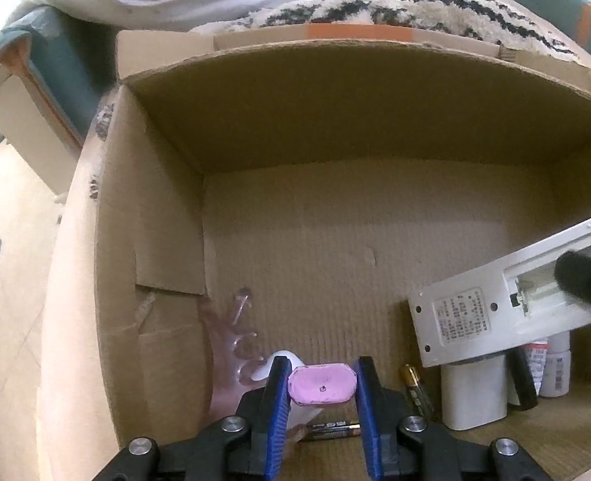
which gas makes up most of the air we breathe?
nitrogen
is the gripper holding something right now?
yes, it has a small pink object between its jaws.
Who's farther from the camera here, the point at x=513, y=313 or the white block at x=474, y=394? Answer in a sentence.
The white block at x=474, y=394 is the more distant one.
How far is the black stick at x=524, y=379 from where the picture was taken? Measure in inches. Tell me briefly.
Close to 5.1 inches.
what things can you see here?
i can see a cardboard box with batteries, a white device with a label, small white bottles, a translucent pinkish item and a pink object in the gripper.
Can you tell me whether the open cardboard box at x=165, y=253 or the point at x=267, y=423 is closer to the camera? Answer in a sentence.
The point at x=267, y=423 is closest.
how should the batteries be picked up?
grip gently around the middle, without crushing or puncturing them
